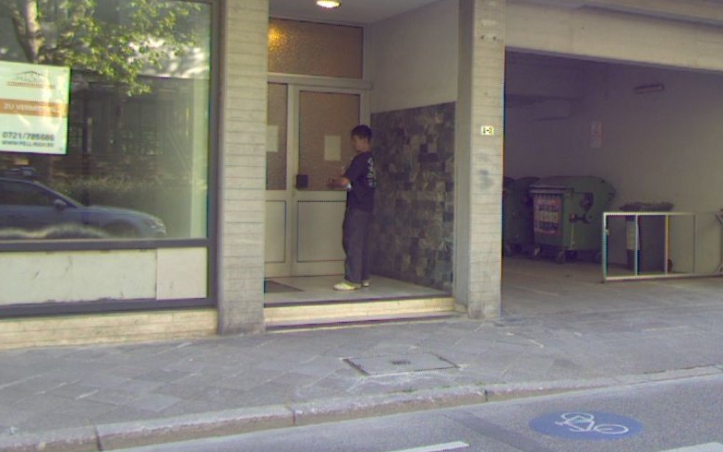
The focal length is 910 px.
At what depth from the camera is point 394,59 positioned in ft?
35.5

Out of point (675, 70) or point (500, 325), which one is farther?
point (675, 70)

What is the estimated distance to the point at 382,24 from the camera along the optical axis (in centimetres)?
1115

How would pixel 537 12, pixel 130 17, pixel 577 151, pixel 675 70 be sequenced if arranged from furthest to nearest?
pixel 577 151 > pixel 675 70 > pixel 537 12 > pixel 130 17

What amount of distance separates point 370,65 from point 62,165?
10058 millimetres

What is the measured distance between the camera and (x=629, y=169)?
49.2 feet

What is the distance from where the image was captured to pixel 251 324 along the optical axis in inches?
336

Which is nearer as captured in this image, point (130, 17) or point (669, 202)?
point (130, 17)

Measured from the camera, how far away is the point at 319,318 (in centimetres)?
885

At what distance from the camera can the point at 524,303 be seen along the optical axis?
388 inches

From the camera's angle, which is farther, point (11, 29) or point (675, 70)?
point (675, 70)

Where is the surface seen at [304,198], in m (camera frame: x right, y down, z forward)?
(-0.68, -0.32, 11.31)

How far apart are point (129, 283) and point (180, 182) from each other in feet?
4.07

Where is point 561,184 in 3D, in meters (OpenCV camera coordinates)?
(3.35, -0.66, 14.89)

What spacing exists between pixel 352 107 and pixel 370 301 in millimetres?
3073

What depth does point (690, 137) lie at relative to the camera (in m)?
13.6

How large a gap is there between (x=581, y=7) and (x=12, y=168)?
14.6 m

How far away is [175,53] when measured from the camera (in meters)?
9.22

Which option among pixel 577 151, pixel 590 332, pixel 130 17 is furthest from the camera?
pixel 577 151

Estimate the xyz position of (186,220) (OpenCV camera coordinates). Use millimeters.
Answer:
(-1645, -53, 8950)

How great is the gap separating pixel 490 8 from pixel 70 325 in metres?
4.99

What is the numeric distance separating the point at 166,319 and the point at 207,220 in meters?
0.91

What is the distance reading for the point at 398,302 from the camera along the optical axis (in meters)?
9.45
